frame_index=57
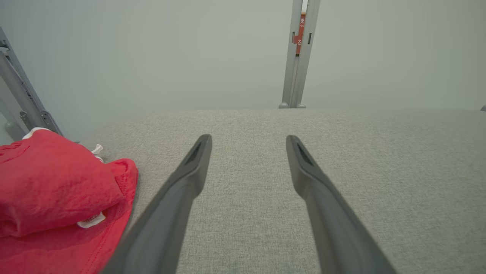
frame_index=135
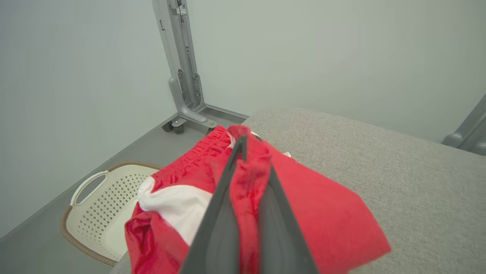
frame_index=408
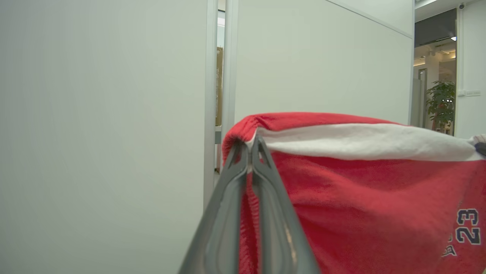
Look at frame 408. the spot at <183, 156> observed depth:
53.6 cm
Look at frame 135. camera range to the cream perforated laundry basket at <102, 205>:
52.9 cm
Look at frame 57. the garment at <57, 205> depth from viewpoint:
14.8 cm
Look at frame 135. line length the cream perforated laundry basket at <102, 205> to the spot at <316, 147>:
60.9 cm
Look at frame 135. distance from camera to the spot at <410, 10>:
43.6 cm
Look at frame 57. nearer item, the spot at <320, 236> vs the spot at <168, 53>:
the spot at <320, 236>
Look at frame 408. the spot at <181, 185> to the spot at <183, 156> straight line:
8.1 cm
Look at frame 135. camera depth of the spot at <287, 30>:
60.3 cm
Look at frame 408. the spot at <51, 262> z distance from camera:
41.6 cm
